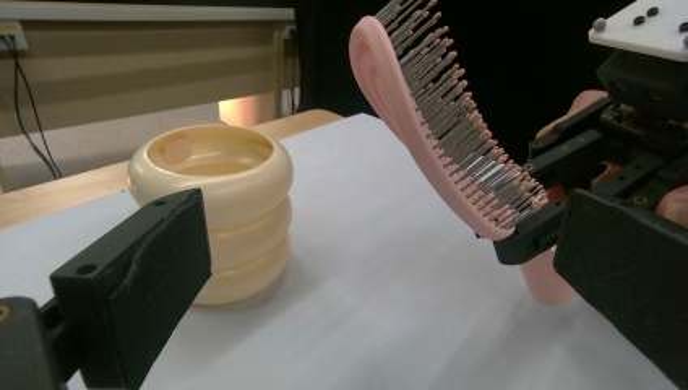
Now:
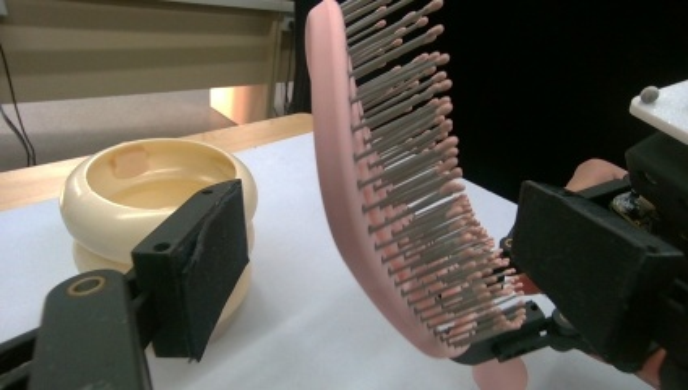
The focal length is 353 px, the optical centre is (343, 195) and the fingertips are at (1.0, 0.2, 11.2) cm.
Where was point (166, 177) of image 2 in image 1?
[208, 162]
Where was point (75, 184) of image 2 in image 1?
[137, 166]
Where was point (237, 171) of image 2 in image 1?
[274, 150]
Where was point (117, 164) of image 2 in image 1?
[166, 151]
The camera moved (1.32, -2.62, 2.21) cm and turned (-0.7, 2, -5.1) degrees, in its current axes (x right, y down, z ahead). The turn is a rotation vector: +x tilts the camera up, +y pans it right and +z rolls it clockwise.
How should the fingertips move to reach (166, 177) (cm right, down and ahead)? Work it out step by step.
Match in image 1: (208, 162)
Lens distortion: small
Corrected for the turn = (208, 162) rotated by (0.7, -2, 5.1) degrees = (197, 145)
Parallax in y = 145 - 177 = -32 px
Pixels from centre = 145 - 195 = -50 px
Depth = (focal length * move down - pixels from centre * move ahead) / parallax = (353 * (-2.62) - (-50) * 2.21) / (-32) = (-924.86 - (-110.5)) / (-32) = -814.36 / (-32) = 25.4 cm
Right of the camera ≈ -12.8 cm
Down from the camera ≈ -1.2 cm
From the fingertips = (right, down, depth) - fingertips = (-12.8, -1.2, 25.4) - (1.0, 0.2, 11.2) = (-13.8, -1.4, 14.2) cm
Between the fingers? no
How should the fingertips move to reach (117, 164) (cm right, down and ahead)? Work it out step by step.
Match in image 1: (166, 151)
Lens distortion: small
Corrected for the turn = (166, 151) rotated by (0.7, -2, 5.1) degrees = (155, 129)
Parallax in x = 155 - 117 = 38 px
Pixels from centre = 155 - 343 = -188 px
Depth = (focal length * move right - pixels from centre * move ahead) / parallax = (353 * 1.32 - (-188) * 2.21) / 38 = (465.96 - (-415.48)) / 38 = 881.44 / 38 = 23.2 cm
Right of the camera ≈ -15.0 cm
Down from the camera ≈ -2.0 cm
From the fingertips = (right, down, depth) - fingertips = (-15.0, -2.0, 23.2) - (1.0, 0.2, 11.2) = (-16.0, -2.2, 12.0) cm
Between the fingers? no
